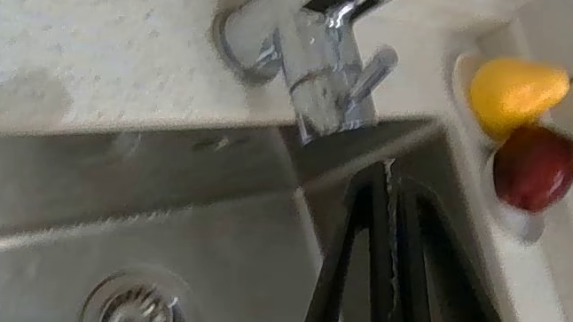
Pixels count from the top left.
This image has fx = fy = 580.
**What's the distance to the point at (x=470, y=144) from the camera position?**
573 millimetres

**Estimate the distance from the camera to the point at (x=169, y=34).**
358 millimetres

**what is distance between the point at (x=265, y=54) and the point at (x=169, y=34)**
58 millimetres

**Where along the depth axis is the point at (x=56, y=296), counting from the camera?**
476 millimetres

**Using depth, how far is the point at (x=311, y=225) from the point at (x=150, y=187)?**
266 millimetres

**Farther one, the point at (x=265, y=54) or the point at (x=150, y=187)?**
the point at (x=150, y=187)

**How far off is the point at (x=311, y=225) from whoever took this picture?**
683 millimetres

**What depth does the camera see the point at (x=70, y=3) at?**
318 millimetres

